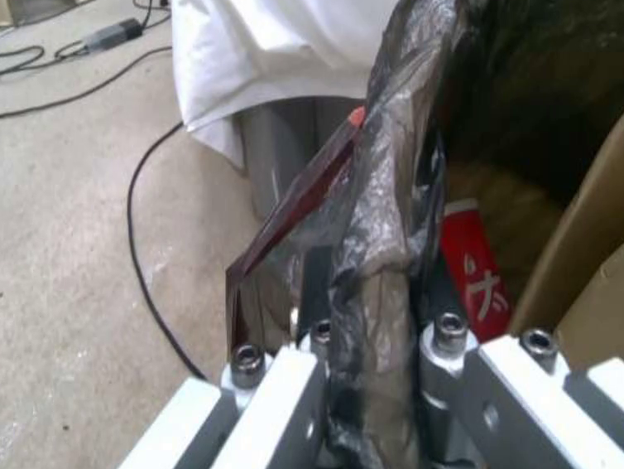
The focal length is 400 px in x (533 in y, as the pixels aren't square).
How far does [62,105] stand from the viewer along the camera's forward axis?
99.6cm

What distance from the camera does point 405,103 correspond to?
0.122 meters

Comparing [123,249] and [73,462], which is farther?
[123,249]

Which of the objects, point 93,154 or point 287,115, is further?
point 93,154

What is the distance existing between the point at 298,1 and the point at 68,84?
36.66 inches

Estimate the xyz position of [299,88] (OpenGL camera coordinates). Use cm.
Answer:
(-1.5, 12.4, -46.0)

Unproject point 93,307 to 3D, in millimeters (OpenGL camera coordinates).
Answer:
(-316, -80, -605)

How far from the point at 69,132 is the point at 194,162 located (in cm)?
33.3

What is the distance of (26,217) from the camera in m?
0.748

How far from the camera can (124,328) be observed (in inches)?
22.78

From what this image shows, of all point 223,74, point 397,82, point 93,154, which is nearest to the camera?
point 397,82

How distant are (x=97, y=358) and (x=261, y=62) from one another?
0.367 meters

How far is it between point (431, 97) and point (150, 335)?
0.527 metres

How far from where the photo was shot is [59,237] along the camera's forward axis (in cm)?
70.8

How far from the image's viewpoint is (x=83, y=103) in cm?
99.4

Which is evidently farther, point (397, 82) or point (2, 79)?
point (2, 79)

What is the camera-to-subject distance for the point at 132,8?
1.393 m

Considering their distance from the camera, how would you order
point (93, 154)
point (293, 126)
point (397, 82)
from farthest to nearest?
point (93, 154) > point (293, 126) > point (397, 82)

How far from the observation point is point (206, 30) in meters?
0.416

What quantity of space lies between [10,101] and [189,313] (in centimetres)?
80.3

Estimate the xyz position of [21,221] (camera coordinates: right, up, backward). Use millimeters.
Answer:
(-516, 18, -743)

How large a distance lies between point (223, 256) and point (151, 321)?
0.125m

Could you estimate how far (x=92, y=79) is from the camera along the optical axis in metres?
1.079
